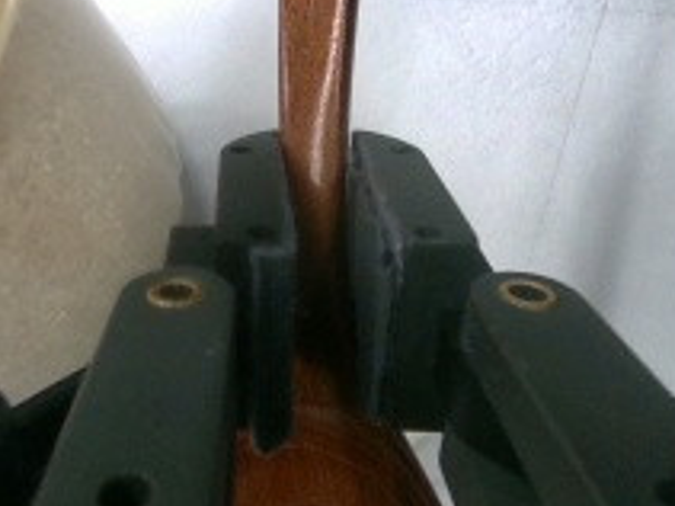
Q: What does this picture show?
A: A dark gripper is seen up close with a glossy brown wooden object, narrow at the top and wider at the bottom, between its jaws, above a pale surface with a beige speckled object at the left.
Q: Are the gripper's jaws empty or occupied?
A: Occupied
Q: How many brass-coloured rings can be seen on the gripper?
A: Two
Q: Where along the depth axis is the brown wooden spoon at (321,113), counting from the camera in centimeters? Answer in JSON.
A: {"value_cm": 10.2}
